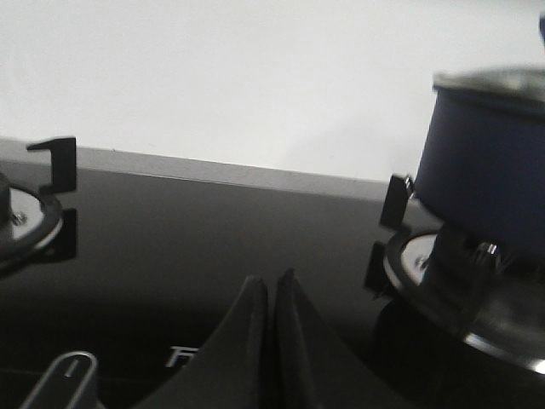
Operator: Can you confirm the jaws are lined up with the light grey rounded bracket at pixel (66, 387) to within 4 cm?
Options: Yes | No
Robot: No
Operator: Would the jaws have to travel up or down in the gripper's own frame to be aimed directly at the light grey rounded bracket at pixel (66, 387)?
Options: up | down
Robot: down
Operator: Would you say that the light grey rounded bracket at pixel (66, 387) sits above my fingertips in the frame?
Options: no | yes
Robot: no
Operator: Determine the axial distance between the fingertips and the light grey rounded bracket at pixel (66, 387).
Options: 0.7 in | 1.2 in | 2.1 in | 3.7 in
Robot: 0.7 in
